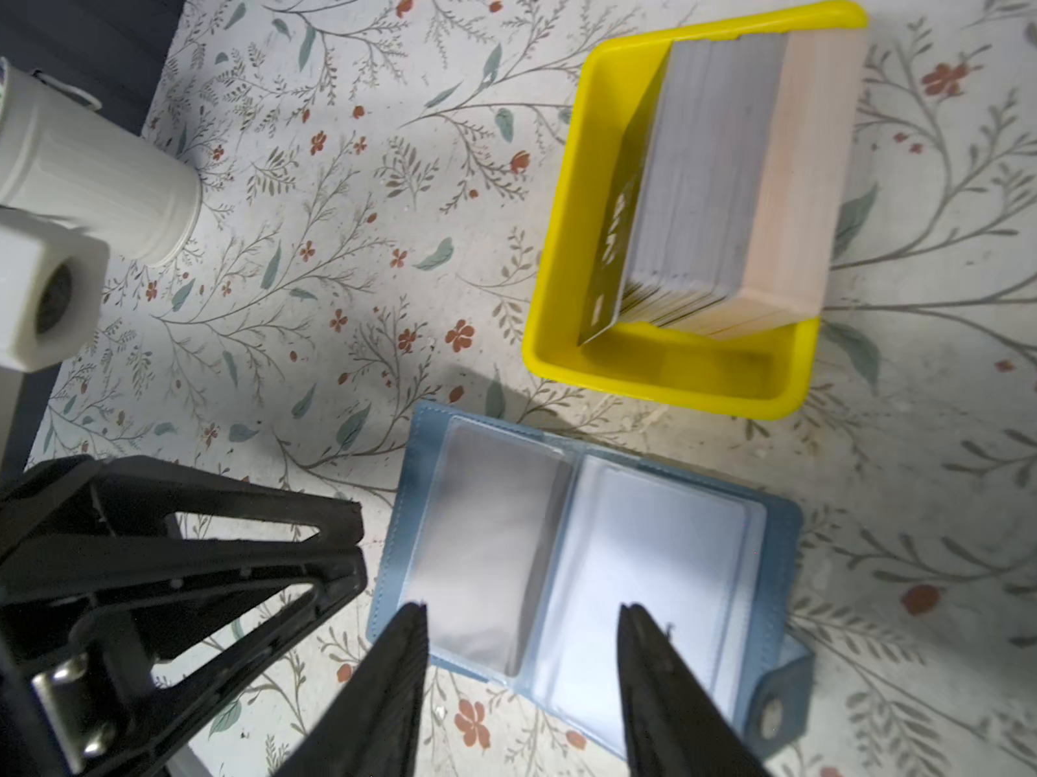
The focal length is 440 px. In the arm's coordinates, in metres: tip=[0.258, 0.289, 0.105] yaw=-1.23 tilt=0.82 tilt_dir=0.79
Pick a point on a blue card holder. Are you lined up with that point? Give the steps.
Blue card holder: pixel (772, 651)
Where the gripper would land if lowered straight down: (620, 575)
Gap right in the picture ≈ 0.050 m
Gap up in the picture ≈ -0.020 m
Picture right, in the arm's axes = (cos(yaw), sin(yaw)) = (cos(-1.23), sin(-1.23)) = (0.334, -0.942)
Picture up, in the arm's axes = (-sin(yaw), cos(yaw)) = (0.942, 0.334)
Move = gap right · picture right + gap up · picture up = 0.050 · (0.334, -0.942) + (-0.020) · (0.942, 0.334) = (-0.002, -0.054) m
Target = tip + move = (0.258, 0.289) + (-0.002, -0.054) = (0.256, 0.235) m
Distance to move = √((-0.002)² + (-0.054)²) = 0.054 m
Lined up (within 0.02 m)? 0.054 ≥ 0.02, so no
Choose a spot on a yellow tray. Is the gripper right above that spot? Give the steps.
Yellow tray: pixel (746, 376)
Where the gripper would land if lowered straight down: (620, 575)
Gap right in the picture ≈ 0.052 m
Gap up in the picture ≈ 0.071 m
Picture right, in the arm's axes = (cos(yaw), sin(yaw)) = (cos(-1.23), sin(-1.23)) = (0.334, -0.942)
Picture up, in the arm's axes = (-sin(yaw), cos(yaw)) = (0.942, 0.334)
Move = gap right · picture right + gap up · picture up = 0.052 · (0.334, -0.942) + 0.071 · (0.942, 0.334) = (0.084, -0.025) m
Target = tip + move = (0.258, 0.289) + (0.084, -0.025) = (0.342, 0.264) m
Distance to move = √(0.084² + (-0.025)²) = 0.088 m
Lined up (within 0.02 m)? 0.088 ≥ 0.02, so no
